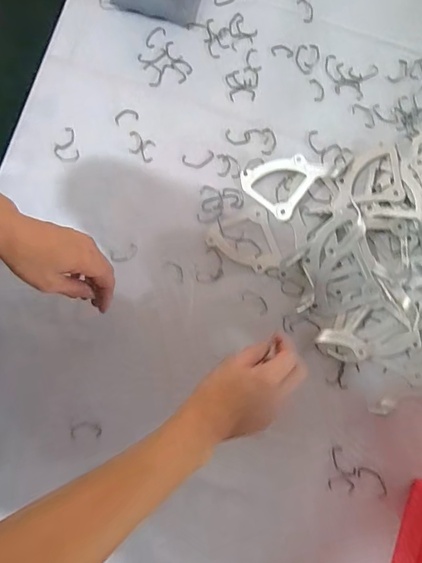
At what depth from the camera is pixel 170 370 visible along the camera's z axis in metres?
0.531

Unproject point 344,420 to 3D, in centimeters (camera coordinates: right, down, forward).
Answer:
(16.8, 17.2, 50.9)

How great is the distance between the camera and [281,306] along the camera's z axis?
0.520 m

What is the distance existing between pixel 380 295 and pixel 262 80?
0.339 m

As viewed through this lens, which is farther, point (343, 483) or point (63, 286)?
point (343, 483)

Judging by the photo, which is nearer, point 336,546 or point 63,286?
point 63,286

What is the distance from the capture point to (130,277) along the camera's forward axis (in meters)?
0.544

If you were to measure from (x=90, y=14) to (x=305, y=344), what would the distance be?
565mm

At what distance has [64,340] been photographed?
0.548 m

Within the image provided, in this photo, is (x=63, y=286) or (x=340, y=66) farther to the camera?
(x=340, y=66)

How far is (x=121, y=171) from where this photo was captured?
0.555m

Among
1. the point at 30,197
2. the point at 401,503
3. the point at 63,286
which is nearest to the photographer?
the point at 63,286

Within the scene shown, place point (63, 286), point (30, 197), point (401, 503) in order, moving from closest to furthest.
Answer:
point (63, 286) → point (401, 503) → point (30, 197)

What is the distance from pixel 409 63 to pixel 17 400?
2.287ft

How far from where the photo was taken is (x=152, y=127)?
555 mm

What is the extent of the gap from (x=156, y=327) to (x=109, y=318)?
62 millimetres

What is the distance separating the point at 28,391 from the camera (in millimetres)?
554

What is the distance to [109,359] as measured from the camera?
542mm

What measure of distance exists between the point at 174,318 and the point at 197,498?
0.216 meters

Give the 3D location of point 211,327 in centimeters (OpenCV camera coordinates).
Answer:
(0.2, 5.8, 53.4)

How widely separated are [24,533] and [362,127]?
560 millimetres

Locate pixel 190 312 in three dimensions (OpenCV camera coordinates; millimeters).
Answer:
(-25, 38, 539)

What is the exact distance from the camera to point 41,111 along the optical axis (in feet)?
1.895
